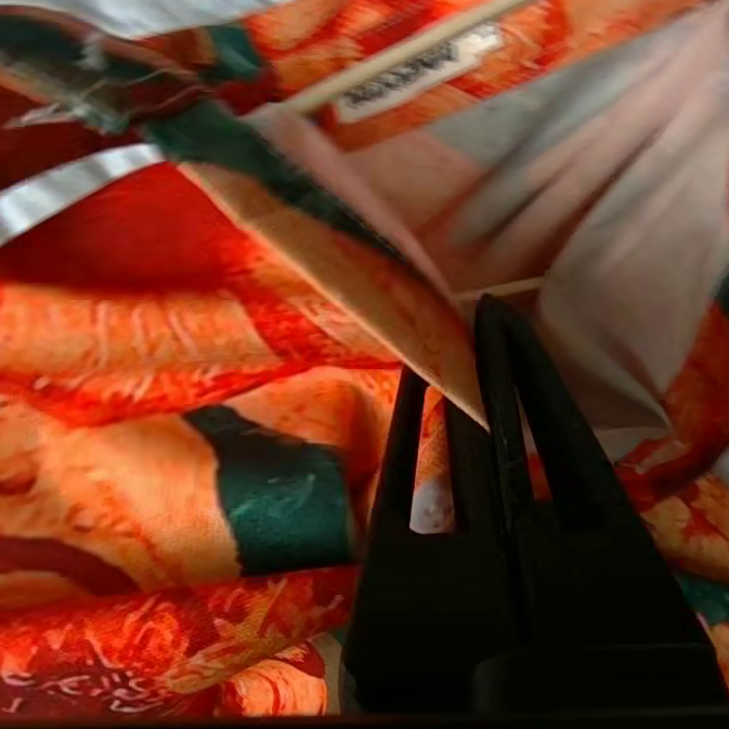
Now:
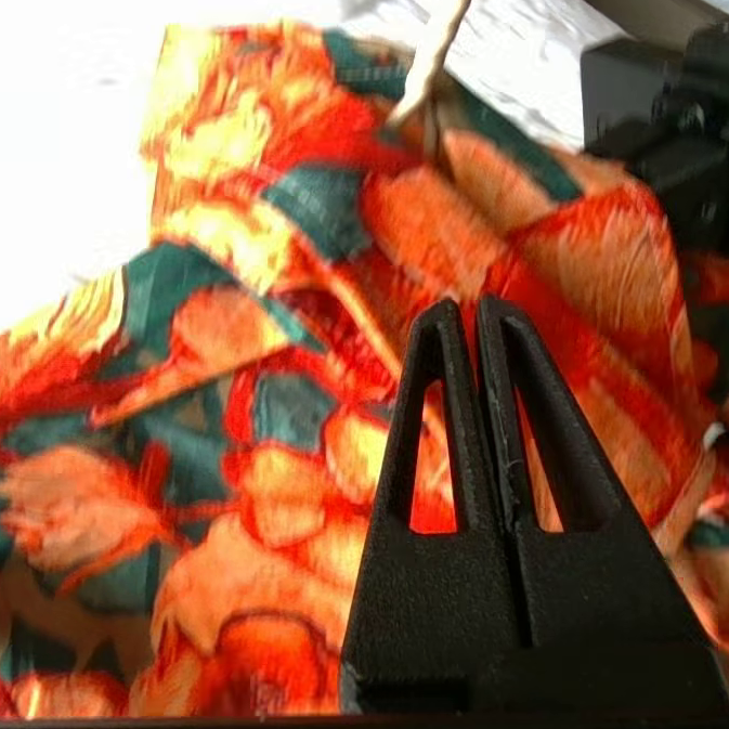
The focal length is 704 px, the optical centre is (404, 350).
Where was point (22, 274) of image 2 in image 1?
out of view
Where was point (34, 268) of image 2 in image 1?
out of view
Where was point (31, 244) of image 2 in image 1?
out of view
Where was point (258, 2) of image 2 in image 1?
out of view
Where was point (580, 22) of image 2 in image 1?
out of view
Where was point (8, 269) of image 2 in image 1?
out of view
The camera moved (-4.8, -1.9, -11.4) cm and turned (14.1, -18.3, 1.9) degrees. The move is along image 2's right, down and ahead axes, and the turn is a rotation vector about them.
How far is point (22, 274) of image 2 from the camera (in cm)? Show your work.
In image 1: out of view, so can't triangulate
Depth: about 61.6 cm
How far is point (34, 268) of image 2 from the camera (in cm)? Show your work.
In image 1: out of view, so can't triangulate
Depth: about 62.1 cm
